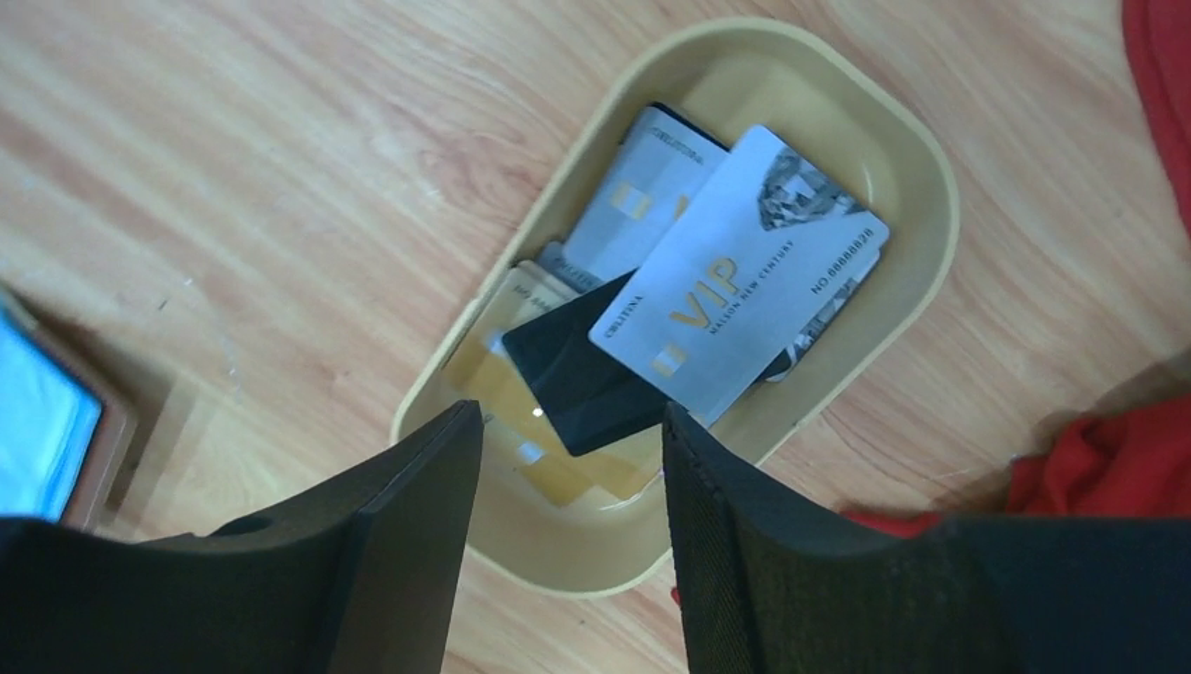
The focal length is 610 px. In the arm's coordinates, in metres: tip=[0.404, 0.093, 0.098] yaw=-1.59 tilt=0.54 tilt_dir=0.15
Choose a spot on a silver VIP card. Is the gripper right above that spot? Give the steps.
Silver VIP card: pixel (775, 239)
Spot straight below the gripper: (591, 335)
Gap right in the picture ≈ 0.057 m
Gap up in the picture ≈ 0.034 m
Picture right, in the arm's axes = (cos(yaw), sin(yaw)) = (cos(-1.59), sin(-1.59)) = (-0.019, -1.000)
Picture up, in the arm's axes = (-sin(yaw), cos(yaw)) = (1.000, -0.019)
Move = gap right × picture right + gap up × picture up = 0.057 × (-0.019, -1.000) + 0.034 × (1.000, -0.019) = (0.033, -0.058) m
Target = tip + move = (0.404, 0.093) + (0.033, -0.058) = (0.437, 0.035) m
Length of the move = √(0.033² + (-0.058)²) = 0.067 m
Lined up (within 0.02 m)? 0.067 ≥ 0.02, so no
